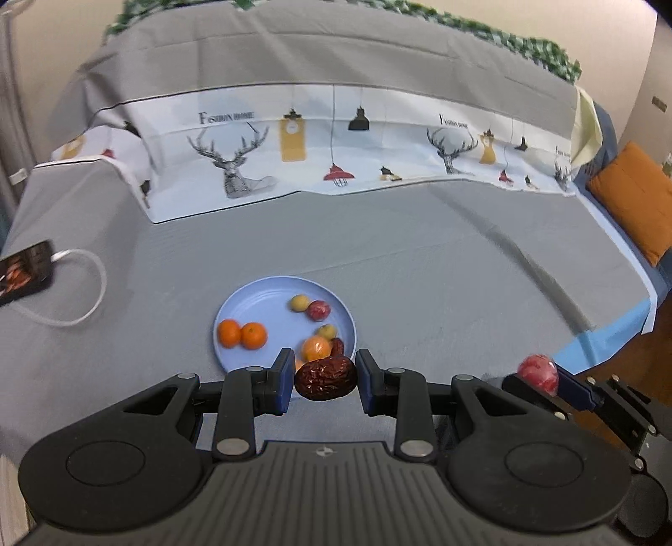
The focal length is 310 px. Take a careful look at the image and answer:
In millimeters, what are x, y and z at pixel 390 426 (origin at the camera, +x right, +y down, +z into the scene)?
(82, 190, 367)

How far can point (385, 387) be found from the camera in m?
0.10

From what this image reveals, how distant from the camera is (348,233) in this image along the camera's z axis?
23.84 inches

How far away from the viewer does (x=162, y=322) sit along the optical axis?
41.0 cm

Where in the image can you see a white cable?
[104, 279]

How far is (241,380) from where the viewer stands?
93mm

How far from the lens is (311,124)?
67.8 cm

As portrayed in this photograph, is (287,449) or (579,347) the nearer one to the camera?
(287,449)

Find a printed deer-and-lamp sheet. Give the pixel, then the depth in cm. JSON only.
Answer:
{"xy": [336, 143], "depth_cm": 72.4}

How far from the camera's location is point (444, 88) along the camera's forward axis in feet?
2.26

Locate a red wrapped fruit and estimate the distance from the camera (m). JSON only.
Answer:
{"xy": [317, 310], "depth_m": 0.453}

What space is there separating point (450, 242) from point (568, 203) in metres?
0.72

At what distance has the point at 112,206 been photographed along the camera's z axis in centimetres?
41.0

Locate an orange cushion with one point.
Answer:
(634, 197)

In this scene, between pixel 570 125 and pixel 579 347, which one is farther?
pixel 570 125

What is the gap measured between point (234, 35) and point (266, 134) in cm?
25.9

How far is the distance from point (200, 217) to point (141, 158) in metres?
0.19

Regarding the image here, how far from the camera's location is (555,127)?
2.722 ft

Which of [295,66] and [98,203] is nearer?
[98,203]

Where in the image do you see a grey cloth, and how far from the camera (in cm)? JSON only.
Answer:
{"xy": [419, 273], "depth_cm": 55.9}

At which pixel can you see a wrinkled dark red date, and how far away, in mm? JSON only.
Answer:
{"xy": [326, 377], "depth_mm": 132}

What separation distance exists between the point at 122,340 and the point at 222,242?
269mm

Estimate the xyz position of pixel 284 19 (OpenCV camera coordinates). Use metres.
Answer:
(-0.093, -0.576, 0.510)
